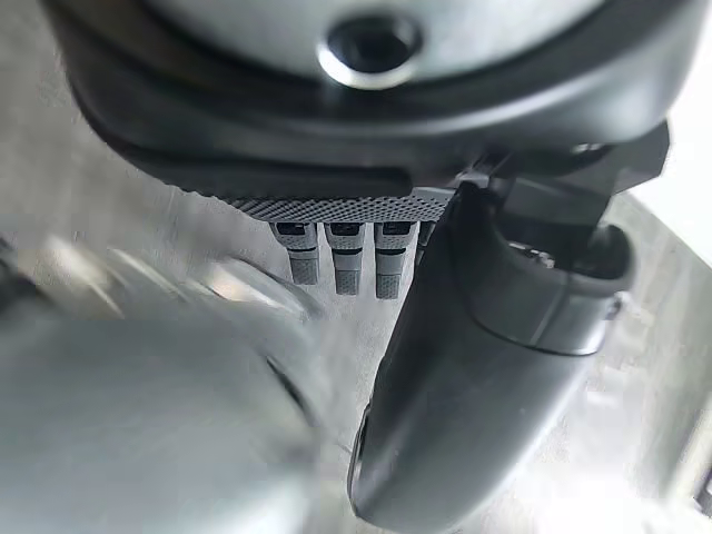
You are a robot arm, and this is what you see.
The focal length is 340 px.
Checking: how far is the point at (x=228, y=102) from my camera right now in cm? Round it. 5 centimeters
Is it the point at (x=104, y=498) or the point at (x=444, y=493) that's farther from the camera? The point at (x=104, y=498)
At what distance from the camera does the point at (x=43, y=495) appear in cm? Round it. 13 centimeters
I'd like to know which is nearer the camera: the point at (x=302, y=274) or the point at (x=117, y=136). The point at (x=117, y=136)
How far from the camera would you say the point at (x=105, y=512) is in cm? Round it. 14 centimeters
